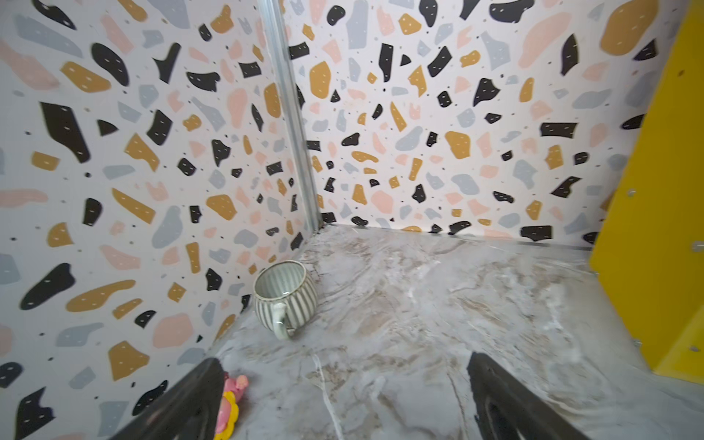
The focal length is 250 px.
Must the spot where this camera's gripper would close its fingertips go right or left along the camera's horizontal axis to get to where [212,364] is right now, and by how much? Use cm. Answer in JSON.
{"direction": "left", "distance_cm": 4.8}

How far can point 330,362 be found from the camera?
1.123 feet

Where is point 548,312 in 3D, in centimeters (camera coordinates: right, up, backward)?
(29.5, -10.9, -36.3)

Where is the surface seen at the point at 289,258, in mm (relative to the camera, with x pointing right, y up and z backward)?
(-154, -65, -649)

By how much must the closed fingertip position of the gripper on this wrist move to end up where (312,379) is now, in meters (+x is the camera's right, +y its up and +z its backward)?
(-0.046, -0.130, -0.232)

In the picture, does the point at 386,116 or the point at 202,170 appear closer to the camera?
the point at 202,170

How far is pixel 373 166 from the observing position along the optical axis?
1.938 ft

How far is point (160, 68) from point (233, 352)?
401mm

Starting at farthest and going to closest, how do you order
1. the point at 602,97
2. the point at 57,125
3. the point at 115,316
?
the point at 602,97 → the point at 115,316 → the point at 57,125

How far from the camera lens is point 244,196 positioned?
1.644 feet

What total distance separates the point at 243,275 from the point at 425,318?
0.362 meters

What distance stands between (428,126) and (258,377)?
0.512 metres

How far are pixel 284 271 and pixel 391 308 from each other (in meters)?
0.190

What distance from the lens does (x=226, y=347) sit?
38.8cm

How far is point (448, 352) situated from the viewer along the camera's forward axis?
332mm

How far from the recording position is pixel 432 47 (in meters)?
0.447

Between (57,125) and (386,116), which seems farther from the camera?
(386,116)

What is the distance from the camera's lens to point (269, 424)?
0.289 meters

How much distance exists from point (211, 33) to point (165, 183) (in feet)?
0.822

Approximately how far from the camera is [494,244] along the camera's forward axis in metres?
0.514

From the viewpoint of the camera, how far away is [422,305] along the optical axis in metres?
0.405

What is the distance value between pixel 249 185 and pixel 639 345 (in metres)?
0.633

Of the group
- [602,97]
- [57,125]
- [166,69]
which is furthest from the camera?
[602,97]

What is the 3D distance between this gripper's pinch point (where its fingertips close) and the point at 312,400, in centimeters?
25.7

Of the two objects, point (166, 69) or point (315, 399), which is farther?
point (166, 69)

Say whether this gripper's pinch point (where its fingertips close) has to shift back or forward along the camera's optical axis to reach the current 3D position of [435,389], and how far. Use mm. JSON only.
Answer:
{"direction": "forward", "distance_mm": 201}

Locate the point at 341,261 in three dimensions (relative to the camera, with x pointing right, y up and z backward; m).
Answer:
(-0.013, -0.059, -0.531)
